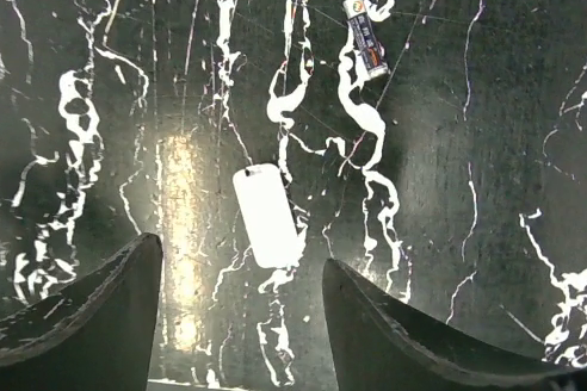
Measure the gap from the fingertips to the battery near x=370, y=48.
1: 0.07 m
2: 0.34 m
3: 0.15 m
4: 0.03 m
=> 3: 0.15 m
